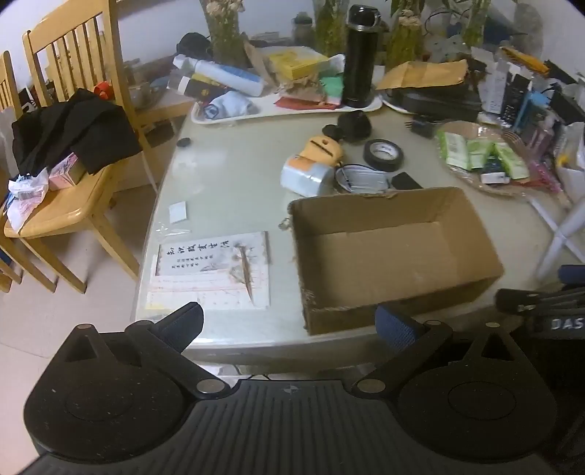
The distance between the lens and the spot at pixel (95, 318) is 74.0 cm.
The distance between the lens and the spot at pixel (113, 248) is 57.3 cm.
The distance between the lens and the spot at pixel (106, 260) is 86.3 cm.
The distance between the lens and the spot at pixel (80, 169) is 49.5 cm.
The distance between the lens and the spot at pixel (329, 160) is 40.1 cm.
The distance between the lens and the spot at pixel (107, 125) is 53.9 cm.
